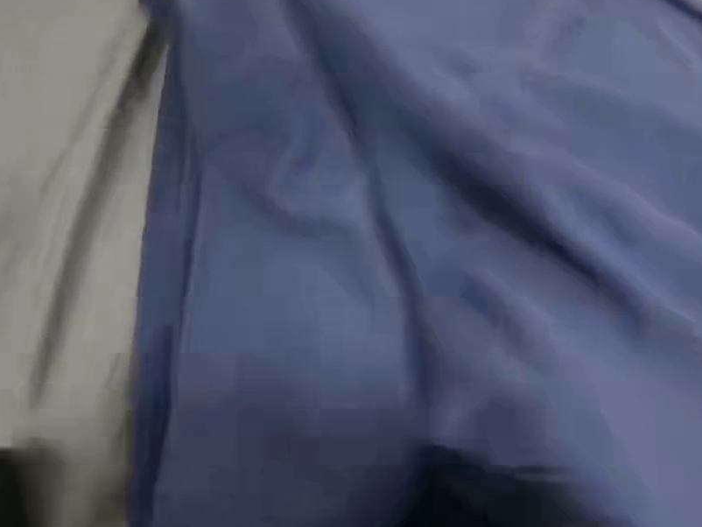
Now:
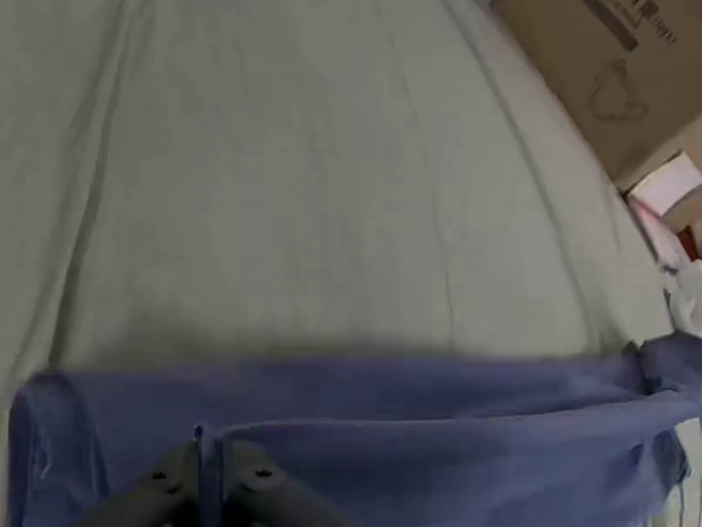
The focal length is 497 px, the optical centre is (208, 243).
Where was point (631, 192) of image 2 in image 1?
out of view
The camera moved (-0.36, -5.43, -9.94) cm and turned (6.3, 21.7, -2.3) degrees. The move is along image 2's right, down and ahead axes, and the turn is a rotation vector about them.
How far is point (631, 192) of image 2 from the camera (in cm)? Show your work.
In image 1: out of view, so can't triangulate
Depth by eye ≈ 74.3 cm
